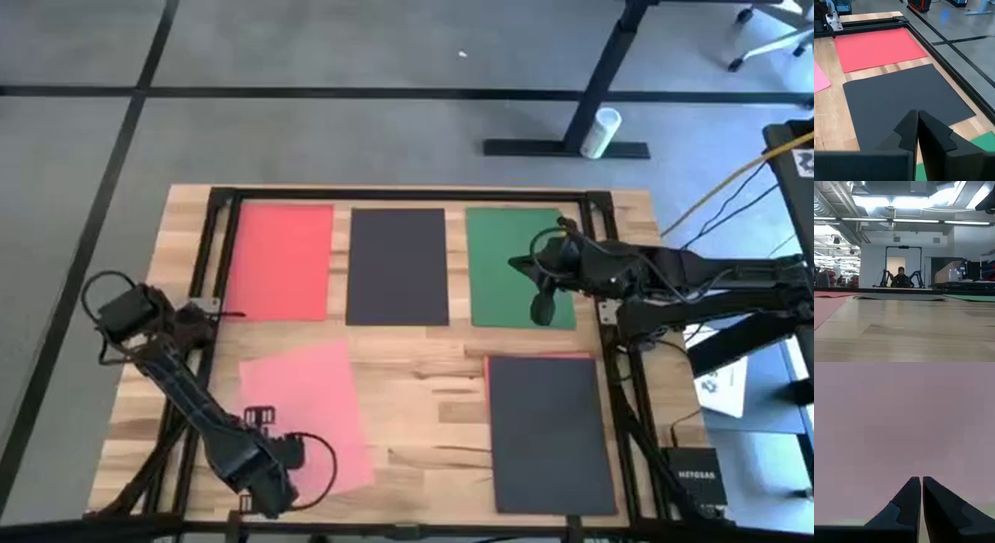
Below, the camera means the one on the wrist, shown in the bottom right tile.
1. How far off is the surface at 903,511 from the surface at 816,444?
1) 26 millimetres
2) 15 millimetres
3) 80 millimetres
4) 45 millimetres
3) 80 millimetres
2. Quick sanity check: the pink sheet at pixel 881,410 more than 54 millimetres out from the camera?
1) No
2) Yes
2) Yes
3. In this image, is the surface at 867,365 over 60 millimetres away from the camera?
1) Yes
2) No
1) Yes
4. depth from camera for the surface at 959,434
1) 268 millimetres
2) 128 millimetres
2) 128 millimetres
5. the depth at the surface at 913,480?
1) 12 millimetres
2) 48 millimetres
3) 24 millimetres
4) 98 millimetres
4) 98 millimetres
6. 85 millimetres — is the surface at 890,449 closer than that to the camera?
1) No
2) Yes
1) No
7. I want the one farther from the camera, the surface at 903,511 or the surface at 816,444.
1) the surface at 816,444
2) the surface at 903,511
1) the surface at 816,444
